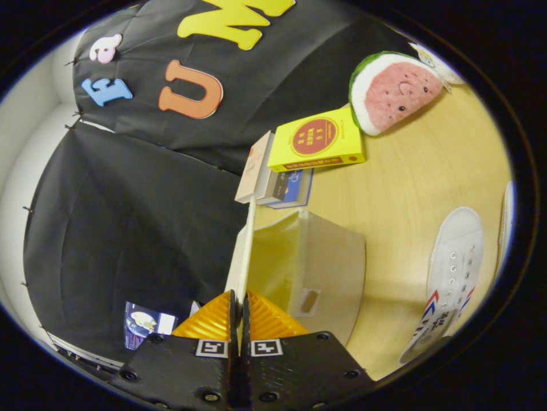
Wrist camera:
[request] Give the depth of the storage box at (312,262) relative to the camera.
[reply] Approximately 0.203m.
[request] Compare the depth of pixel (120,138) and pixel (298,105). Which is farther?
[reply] My answer is pixel (120,138).
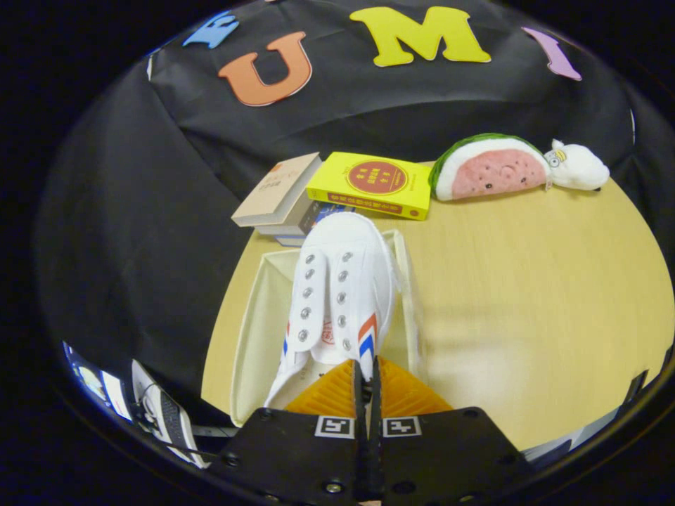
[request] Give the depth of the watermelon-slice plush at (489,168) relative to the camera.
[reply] Approximately 0.346m.
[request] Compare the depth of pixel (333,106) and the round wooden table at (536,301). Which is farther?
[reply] My answer is pixel (333,106).
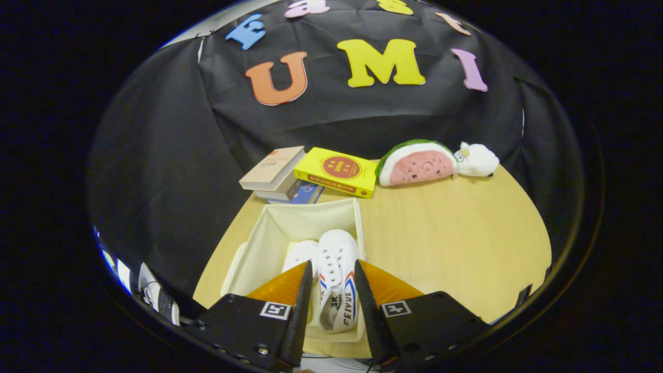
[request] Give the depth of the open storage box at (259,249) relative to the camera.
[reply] Approximately 0.273m.
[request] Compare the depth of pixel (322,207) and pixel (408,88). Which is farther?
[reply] My answer is pixel (408,88).
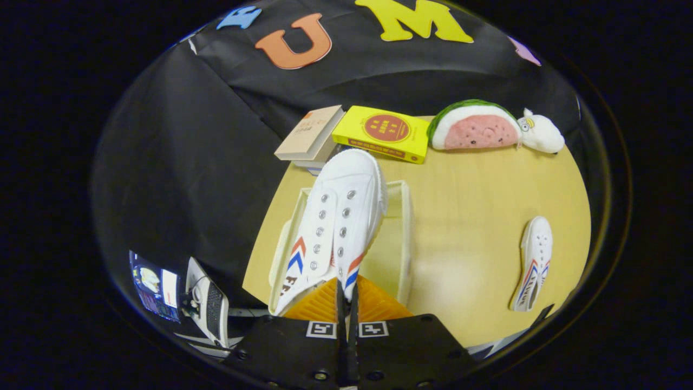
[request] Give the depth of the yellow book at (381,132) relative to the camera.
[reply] Approximately 0.444m.
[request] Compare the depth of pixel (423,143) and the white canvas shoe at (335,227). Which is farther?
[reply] My answer is pixel (423,143).
